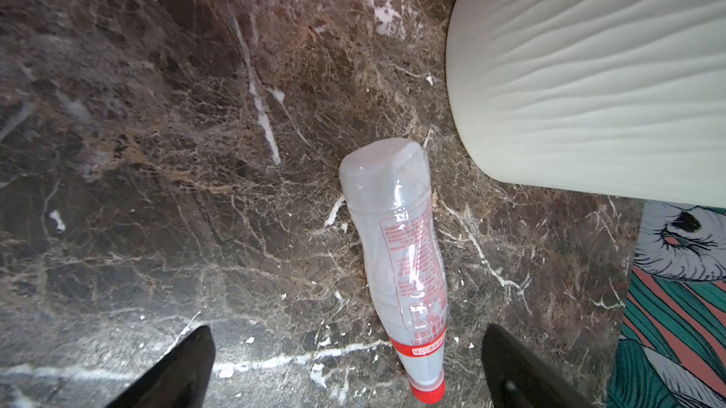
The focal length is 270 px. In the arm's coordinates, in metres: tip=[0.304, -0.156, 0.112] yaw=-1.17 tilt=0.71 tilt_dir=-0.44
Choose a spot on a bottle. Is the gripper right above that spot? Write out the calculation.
Bottle: at (384, 172)
Going straight down, the gripper lands at: (266, 265)
Offset right in the image ≈ 0.050 m
Offset up in the image ≈ 0.056 m
Image right, in the arm's axes = (cos(yaw), sin(yaw)) = (cos(-1.17), sin(-1.17)) = (0.390, -0.921)
Image up, in the arm's axes = (-sin(yaw), cos(yaw)) = (0.921, 0.390)
Move = offset right × image right + offset up × image up = 0.050 × (0.390, -0.921) + 0.056 × (0.921, 0.390) = (0.071, -0.024) m
Target = tip + move = (0.304, -0.156) + (0.071, -0.024) = (0.375, -0.180) m
Length of the move = √(0.071² + (-0.024)²) = 0.075 m
Lined up (within 0.02 m)? 0.075 ≥ 0.02, so no
